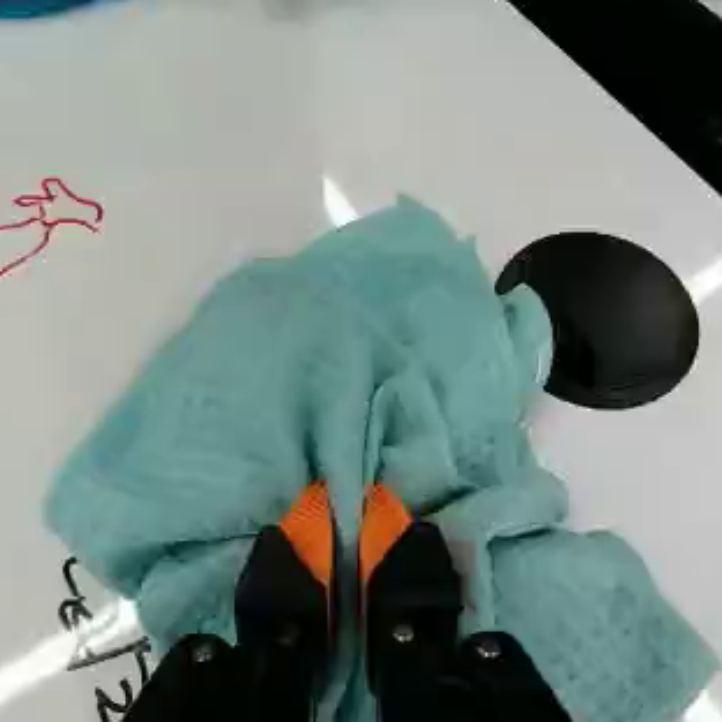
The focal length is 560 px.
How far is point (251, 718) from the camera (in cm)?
10.9
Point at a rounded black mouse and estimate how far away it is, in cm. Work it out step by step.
Location: (623, 316)
Edge pixels: (564, 233), (647, 402)
Apparent span = √((647 - 564)² + (402 - 233)²) = 188 px
Actual span ≈ 8.8 cm
Distance from the camera = focal length · actual span / apparent span = 560 · 8.8 / 188 = 26.2 cm
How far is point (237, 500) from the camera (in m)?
0.177
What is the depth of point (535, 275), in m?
0.254
